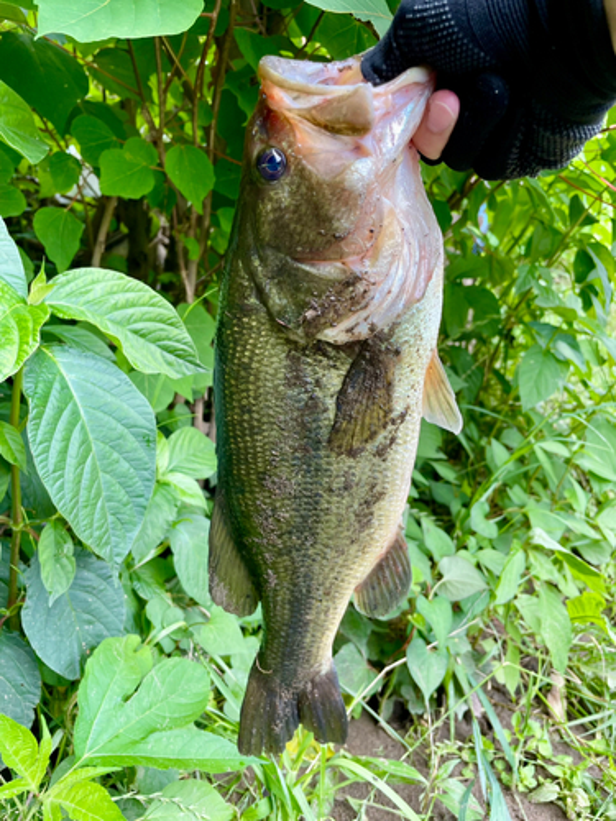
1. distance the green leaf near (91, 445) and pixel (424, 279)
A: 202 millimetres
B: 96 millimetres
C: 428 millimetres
A
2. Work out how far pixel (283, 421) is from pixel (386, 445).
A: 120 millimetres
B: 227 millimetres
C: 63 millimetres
C
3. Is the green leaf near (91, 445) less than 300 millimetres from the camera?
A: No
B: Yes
A
